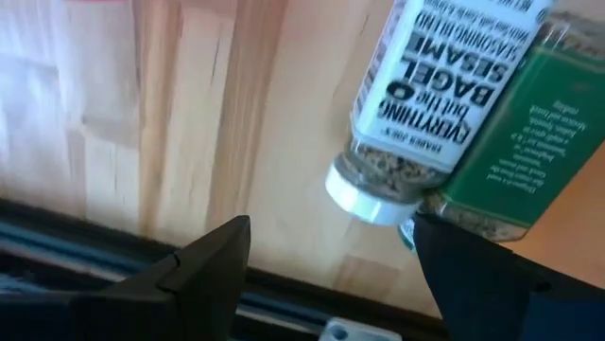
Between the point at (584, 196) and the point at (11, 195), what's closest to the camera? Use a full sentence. Between the point at (584, 196) and the point at (11, 195), the lens is nearest to the point at (584, 196).
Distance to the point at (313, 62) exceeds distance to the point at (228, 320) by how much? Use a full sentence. How much farther the point at (313, 62) is than the point at (228, 320) from the camera: 58 mm.
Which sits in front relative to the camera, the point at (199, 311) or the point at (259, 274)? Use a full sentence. Comparing how far the point at (199, 311) and the point at (259, 274) are from the camera, the nearer is the point at (199, 311).
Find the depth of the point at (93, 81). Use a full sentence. From where the picture was taken, the point at (93, 81) is about 161 mm away.
